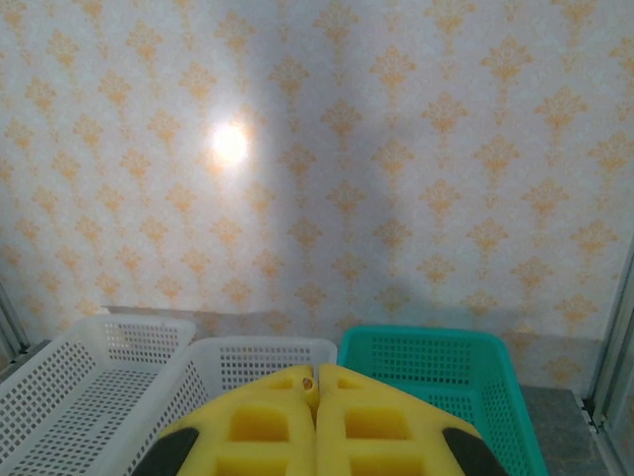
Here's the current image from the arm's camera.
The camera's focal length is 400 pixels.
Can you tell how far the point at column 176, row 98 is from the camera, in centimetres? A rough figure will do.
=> 60
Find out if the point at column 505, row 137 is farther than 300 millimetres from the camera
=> Yep
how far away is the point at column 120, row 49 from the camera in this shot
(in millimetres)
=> 588
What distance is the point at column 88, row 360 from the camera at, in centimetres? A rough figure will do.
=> 79
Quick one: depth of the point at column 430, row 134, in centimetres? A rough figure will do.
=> 55
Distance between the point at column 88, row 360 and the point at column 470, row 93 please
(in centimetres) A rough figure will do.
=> 83
